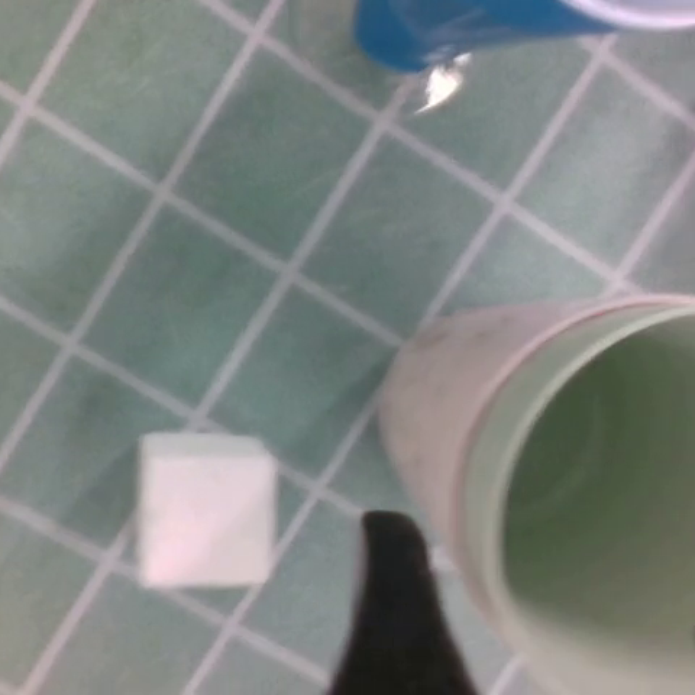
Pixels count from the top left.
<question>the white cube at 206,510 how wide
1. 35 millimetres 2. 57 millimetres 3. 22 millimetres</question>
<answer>1.</answer>
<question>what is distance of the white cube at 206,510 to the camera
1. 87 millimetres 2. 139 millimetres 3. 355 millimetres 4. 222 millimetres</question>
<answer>4.</answer>
